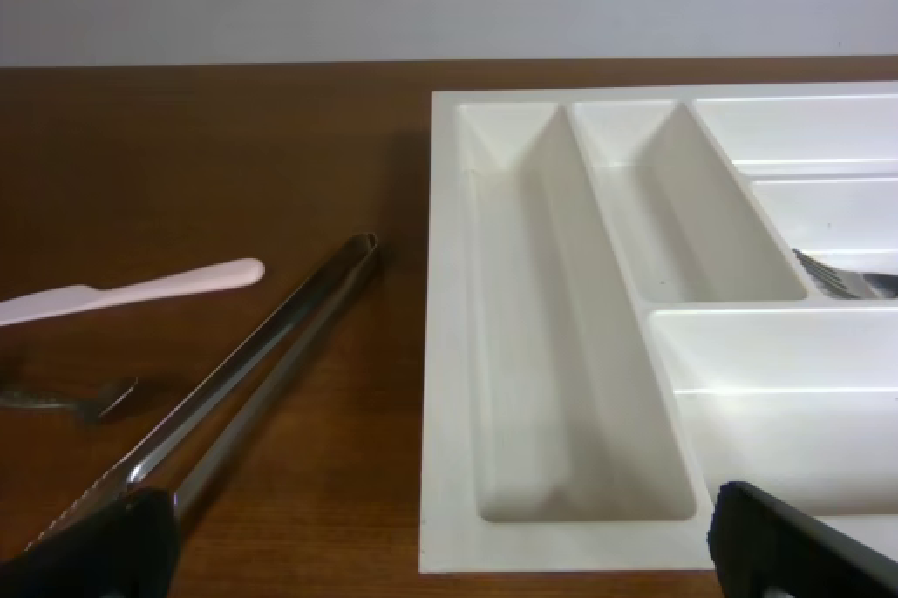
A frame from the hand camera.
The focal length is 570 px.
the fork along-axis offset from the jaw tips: 229 millimetres
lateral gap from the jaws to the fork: right 233 millimetres
